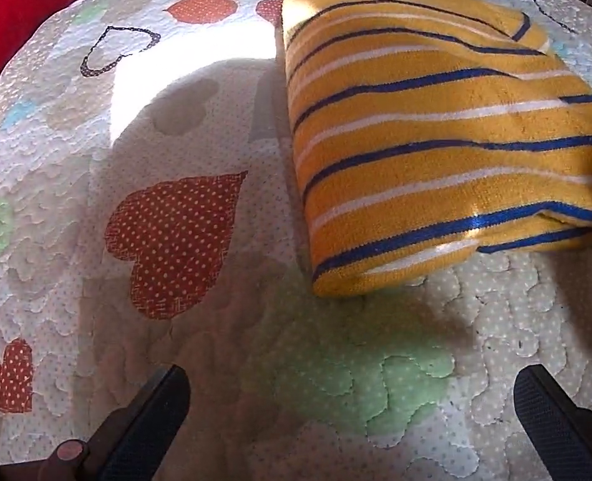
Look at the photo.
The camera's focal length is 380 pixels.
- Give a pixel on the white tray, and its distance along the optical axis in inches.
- I don't see the white tray anywhere in the frame.
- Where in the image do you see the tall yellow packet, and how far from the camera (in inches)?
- I'd need a view that shows the tall yellow packet, and this one doesn't.
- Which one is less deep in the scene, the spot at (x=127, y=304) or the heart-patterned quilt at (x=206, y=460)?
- The heart-patterned quilt at (x=206, y=460)
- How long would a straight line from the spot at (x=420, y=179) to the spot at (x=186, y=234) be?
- 5.1in
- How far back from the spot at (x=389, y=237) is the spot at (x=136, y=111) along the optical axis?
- 5.8in
